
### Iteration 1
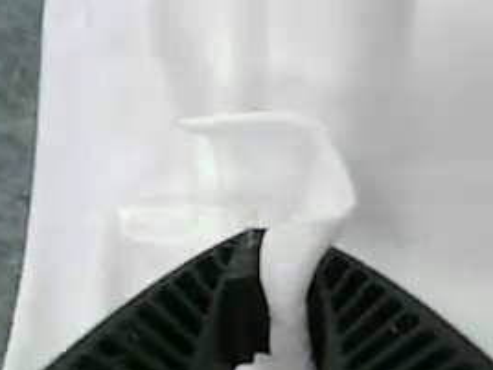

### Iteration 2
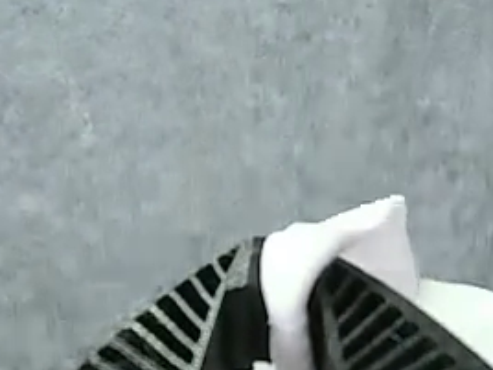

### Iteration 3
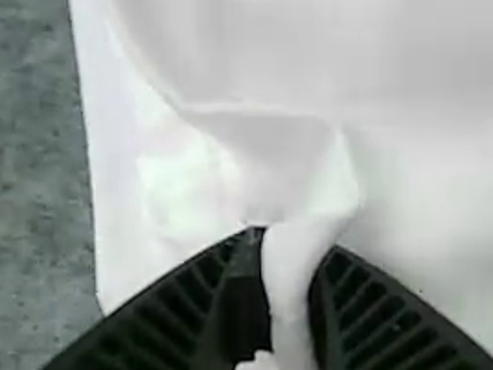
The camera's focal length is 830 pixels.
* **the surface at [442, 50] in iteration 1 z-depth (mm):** 131
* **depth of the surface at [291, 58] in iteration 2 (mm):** 298
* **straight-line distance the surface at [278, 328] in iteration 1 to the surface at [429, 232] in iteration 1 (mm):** 33
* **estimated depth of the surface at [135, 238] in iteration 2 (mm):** 279
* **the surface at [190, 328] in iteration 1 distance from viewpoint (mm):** 109
